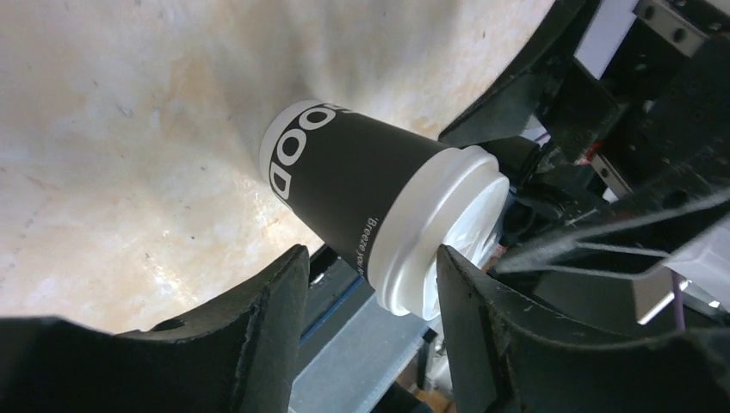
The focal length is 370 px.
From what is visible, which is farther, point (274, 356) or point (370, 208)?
point (370, 208)

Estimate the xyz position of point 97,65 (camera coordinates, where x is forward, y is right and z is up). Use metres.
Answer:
(0.131, -0.097, 0.050)

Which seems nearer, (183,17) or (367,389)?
(183,17)

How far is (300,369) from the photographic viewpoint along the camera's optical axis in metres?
0.39

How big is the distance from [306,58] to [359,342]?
15.58 inches

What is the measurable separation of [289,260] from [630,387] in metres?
0.10

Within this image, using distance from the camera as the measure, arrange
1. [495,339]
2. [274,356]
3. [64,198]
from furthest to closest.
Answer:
[64,198] → [274,356] → [495,339]

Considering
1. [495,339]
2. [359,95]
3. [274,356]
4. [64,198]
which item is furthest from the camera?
[359,95]

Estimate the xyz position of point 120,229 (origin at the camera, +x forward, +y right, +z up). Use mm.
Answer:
(168, -114, -10)

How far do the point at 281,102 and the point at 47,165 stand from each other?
10.6 centimetres

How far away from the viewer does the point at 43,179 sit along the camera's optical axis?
0.14 m

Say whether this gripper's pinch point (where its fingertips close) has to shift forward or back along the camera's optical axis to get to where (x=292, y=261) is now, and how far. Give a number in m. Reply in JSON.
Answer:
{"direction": "back", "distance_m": 0.027}

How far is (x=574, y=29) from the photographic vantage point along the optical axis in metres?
0.20

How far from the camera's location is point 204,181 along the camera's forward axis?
19.0 cm

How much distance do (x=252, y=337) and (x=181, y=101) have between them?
0.12 metres

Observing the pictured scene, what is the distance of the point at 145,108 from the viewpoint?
0.15 metres

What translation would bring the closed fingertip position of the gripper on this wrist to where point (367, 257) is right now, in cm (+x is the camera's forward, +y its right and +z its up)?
(1.3, -0.2, -0.3)

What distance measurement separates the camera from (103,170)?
150 millimetres

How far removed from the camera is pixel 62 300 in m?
0.16

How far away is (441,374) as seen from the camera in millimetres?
1034

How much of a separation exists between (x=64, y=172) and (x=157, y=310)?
3.94 inches

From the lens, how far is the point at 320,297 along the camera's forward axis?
0.35 meters

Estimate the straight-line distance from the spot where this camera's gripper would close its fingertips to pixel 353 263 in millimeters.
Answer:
28

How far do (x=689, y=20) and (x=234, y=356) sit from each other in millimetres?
219

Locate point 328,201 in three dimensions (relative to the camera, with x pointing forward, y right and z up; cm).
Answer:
(17.6, -2.0, 0.2)

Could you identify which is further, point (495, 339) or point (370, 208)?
point (370, 208)

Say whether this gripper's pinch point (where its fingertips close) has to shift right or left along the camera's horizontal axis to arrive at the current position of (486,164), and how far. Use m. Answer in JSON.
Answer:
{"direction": "right", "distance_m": 0.052}
